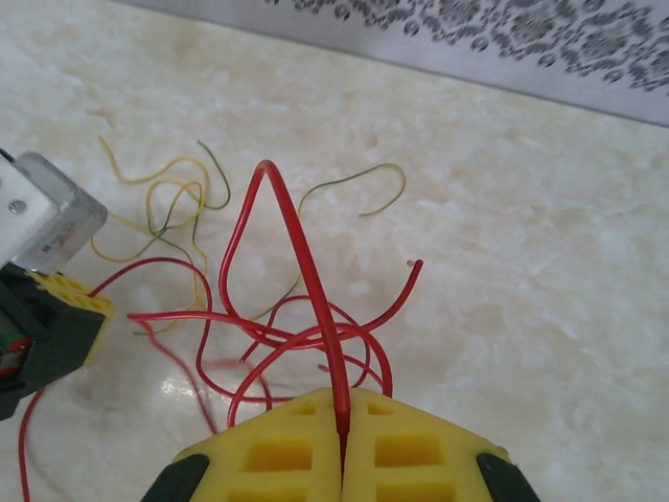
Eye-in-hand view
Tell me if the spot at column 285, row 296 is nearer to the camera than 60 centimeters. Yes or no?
yes
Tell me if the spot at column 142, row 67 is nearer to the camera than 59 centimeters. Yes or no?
yes
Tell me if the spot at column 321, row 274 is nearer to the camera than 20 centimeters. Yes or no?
no
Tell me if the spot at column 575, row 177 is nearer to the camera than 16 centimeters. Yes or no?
no
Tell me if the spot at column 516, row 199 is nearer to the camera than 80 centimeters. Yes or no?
yes
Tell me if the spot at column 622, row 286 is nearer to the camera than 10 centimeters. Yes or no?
no
